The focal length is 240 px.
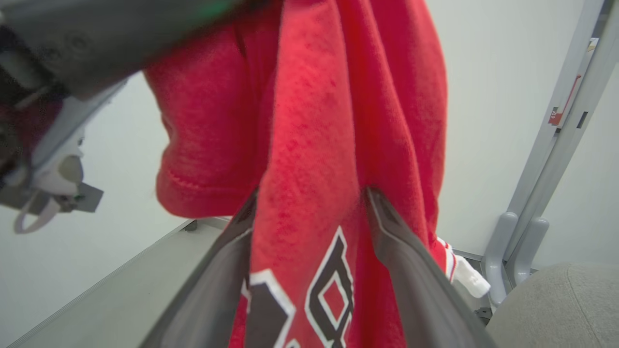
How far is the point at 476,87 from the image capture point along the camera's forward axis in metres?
0.510

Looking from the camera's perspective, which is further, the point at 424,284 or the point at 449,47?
the point at 449,47

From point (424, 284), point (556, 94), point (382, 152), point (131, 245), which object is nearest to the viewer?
point (424, 284)

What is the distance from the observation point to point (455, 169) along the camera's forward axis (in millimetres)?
594

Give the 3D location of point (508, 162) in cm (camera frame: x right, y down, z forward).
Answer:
(46.7, -2.7, 54.0)

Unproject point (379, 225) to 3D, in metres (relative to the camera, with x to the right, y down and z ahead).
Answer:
(0.025, 0.019, 0.085)

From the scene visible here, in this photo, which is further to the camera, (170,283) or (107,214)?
(170,283)

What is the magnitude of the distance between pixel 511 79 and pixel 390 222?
0.598 meters

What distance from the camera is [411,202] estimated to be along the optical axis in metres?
0.101

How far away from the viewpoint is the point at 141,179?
64.6 cm

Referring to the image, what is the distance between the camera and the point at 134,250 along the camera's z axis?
0.660m

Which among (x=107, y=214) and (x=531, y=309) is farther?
(x=107, y=214)

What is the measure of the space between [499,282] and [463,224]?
158mm

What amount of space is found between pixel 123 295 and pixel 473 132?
100.7cm

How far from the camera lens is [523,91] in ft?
1.571

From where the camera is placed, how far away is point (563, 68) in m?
0.438

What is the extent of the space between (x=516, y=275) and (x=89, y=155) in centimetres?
107.7

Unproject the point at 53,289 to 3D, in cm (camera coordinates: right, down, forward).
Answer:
(-57.4, 26.1, 49.8)

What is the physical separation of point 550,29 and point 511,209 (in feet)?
1.308

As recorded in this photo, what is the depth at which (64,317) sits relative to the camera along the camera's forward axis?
57.1 centimetres

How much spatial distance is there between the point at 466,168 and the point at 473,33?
0.302m

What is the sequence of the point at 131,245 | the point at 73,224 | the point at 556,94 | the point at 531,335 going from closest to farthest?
1. the point at 531,335
2. the point at 556,94
3. the point at 73,224
4. the point at 131,245

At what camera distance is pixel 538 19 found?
425 millimetres
